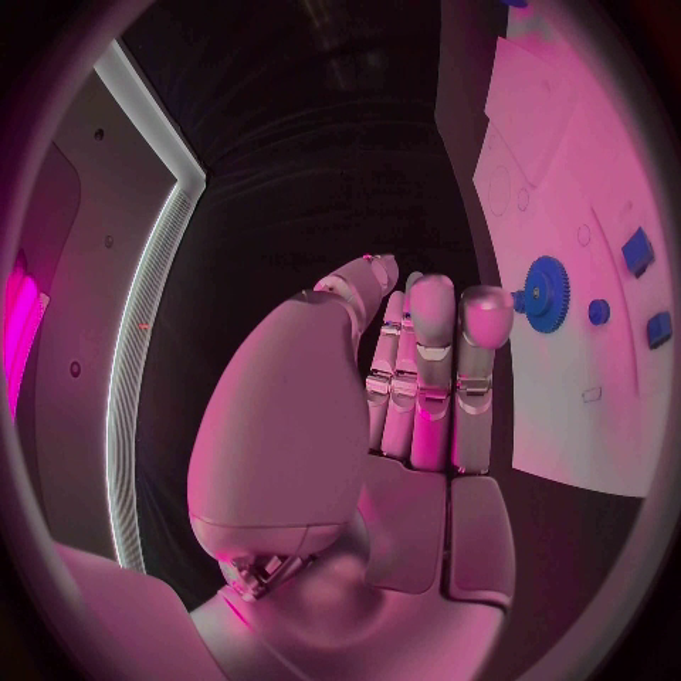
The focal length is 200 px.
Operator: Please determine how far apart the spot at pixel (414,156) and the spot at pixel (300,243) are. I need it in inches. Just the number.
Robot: 26
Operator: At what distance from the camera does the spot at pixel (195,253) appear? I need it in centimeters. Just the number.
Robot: 102
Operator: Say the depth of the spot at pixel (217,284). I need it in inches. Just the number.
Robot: 35
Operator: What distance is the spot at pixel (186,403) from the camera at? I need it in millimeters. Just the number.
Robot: 818
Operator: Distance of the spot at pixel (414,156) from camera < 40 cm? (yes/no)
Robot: no
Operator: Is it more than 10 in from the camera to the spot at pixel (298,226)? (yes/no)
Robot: yes
